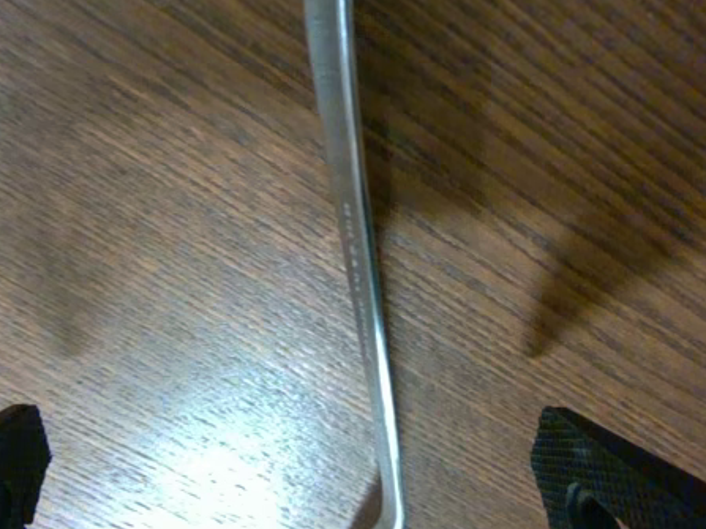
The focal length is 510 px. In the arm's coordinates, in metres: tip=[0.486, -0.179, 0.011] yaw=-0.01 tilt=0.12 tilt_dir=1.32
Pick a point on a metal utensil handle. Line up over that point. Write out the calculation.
Metal utensil handle: at (348, 213)
Where the gripper would land: (281, 383)
Gap right in the image ≈ 0.013 m
Gap up in the image ≈ 0.037 m
Image right, in the arm's axes = (cos(yaw), sin(yaw)) = (cos(-0.01), sin(-0.01)) = (1.000, -0.010)
Image up, in the arm's axes = (-sin(yaw), cos(yaw)) = (0.010, 1.000)
Move = gap right * image right + gap up * image up = 0.013 * (1.000, -0.010) + 0.037 * (0.010, 1.000) = (0.013, 0.037) m
Goal = tip + move = (0.486, -0.179) + (0.013, 0.037) = (0.499, -0.142) m
Distance to move = sqrt(0.013^2 + 0.037^2) = 0.039 m
Lined up already (within 0.02 m)? 0.039 >= 0.02, so no
